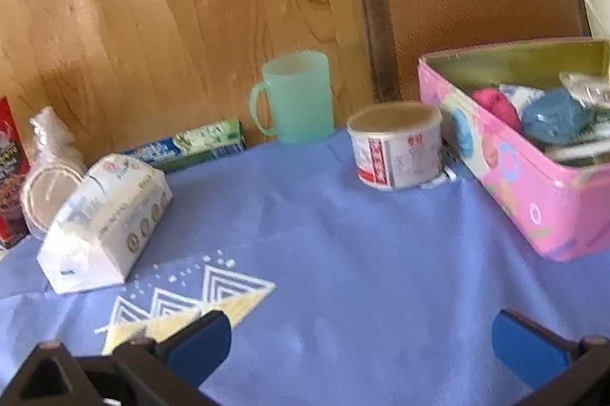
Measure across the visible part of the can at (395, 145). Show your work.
Actual size: about 7.9 cm
Endpoints: (353, 151), (442, 139)
Size in pixels = sqrt((442 - 353)^2 + (151 - 139)^2) = 90 px
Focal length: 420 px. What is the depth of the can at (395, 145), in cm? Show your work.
Depth = focal length * actual size / size in pixels = 420 * 7.9 / 90 = 36.9 cm
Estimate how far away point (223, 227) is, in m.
0.357
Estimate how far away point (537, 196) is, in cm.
25.4
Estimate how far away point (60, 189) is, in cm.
39.3
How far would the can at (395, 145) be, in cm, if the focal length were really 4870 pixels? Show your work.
Depth = focal length * actual size / size in pixels = 4870 * 7.9 / 90 = 427.5 cm
